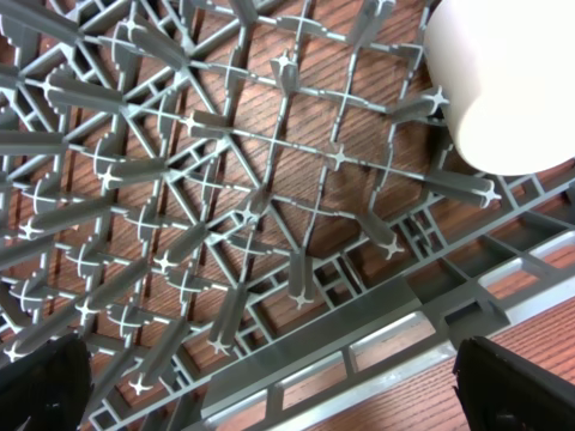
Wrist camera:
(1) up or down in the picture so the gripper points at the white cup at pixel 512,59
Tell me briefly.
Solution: Needs to go up.
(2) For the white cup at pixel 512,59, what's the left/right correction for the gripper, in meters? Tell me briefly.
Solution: It's 0.10 m to the right.
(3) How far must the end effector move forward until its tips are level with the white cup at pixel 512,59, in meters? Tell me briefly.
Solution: Around 0.10 m to go.
